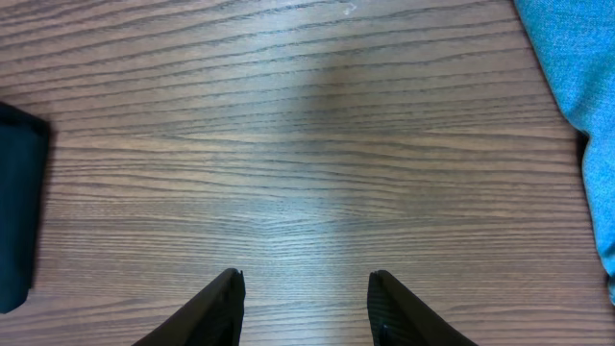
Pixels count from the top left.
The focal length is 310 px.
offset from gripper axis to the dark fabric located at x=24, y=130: 0.205 m to the left, 0.005 m up
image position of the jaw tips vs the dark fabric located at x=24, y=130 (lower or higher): lower
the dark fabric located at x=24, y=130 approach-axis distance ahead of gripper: 0.143 m
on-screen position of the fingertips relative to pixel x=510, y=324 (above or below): above
